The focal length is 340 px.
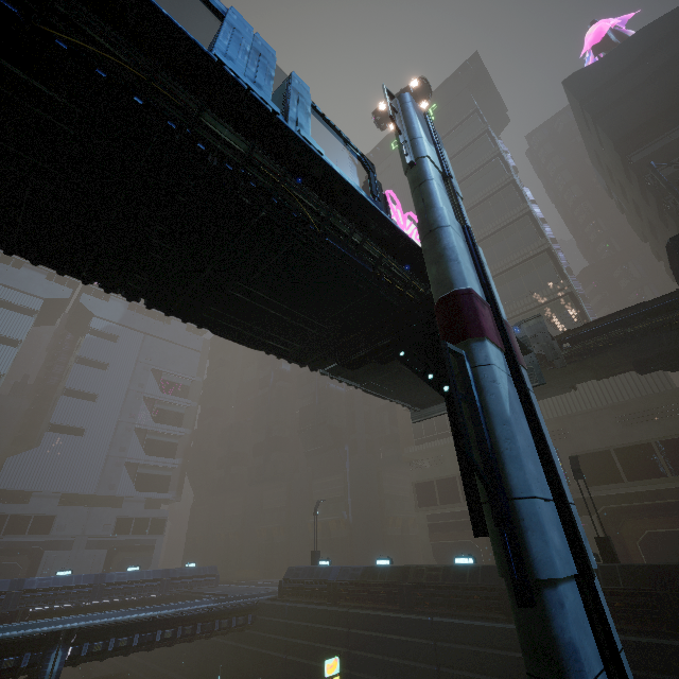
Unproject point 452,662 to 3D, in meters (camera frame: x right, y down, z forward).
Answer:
(5.39, 15.40, 16.19)

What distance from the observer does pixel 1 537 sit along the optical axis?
45.1 m

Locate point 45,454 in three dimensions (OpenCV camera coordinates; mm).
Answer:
(-44552, 17419, 51375)

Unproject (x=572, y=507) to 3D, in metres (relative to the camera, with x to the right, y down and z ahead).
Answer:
(3.80, 2.75, 5.55)

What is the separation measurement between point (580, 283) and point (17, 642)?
287 ft

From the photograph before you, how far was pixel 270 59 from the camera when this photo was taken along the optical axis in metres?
6.97

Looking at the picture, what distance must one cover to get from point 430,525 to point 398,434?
41.5ft

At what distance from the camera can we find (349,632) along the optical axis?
20.4 meters

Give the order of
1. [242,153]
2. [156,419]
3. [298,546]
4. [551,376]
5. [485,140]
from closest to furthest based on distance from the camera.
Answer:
[242,153] → [551,376] → [298,546] → [485,140] → [156,419]

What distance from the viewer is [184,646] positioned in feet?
104

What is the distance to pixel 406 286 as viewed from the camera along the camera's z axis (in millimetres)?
8195

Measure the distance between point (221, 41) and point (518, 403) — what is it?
7.96 m

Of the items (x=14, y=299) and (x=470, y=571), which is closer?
(x=470, y=571)

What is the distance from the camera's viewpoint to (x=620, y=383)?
2762 centimetres

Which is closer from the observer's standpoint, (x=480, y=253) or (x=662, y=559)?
(x=480, y=253)

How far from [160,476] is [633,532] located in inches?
2612

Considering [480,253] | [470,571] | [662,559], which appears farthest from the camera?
[662,559]

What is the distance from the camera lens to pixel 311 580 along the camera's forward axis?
80.6ft

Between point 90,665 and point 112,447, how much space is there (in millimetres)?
28257

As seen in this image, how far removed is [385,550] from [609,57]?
56799 millimetres

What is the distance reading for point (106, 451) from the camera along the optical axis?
187 ft

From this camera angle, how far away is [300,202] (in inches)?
244

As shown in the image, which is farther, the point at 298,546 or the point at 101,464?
the point at 101,464
